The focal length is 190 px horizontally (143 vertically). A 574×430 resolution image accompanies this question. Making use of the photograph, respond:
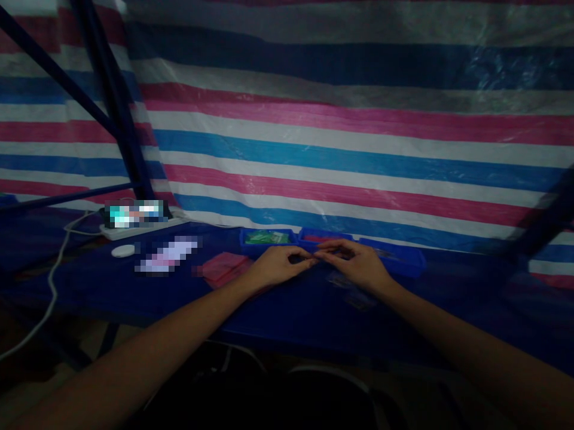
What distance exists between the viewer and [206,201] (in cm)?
67.1

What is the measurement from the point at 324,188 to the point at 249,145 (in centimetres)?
27.2

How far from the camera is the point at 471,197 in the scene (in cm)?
55.2

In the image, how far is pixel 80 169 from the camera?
2.084 ft

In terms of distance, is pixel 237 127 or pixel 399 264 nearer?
pixel 399 264

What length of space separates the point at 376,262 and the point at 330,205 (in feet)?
1.06

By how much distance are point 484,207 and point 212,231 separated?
84.7 cm

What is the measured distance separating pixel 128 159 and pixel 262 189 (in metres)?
0.41

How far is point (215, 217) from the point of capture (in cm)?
70.0

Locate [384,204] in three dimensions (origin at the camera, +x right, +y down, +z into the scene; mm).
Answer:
(301, -43, 616)

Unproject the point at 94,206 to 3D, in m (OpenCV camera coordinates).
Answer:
(-0.787, -0.047, 0.773)

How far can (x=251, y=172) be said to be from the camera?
1.902 feet

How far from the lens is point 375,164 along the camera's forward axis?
566mm

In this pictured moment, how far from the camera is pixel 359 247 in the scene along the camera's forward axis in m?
0.35

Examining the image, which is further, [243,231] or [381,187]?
[381,187]

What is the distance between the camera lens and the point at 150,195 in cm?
64.9

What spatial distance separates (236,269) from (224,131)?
1.561ft

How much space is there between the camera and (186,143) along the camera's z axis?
0.57m

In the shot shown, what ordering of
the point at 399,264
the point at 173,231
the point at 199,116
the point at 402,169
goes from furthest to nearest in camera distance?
the point at 173,231
the point at 402,169
the point at 199,116
the point at 399,264

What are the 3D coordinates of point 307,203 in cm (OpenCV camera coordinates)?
(6.4, -4.8, 62.0)

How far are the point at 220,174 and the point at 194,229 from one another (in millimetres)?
307

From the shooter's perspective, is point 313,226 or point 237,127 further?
point 313,226

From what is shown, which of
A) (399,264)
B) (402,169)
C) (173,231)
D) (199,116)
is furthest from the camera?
(173,231)
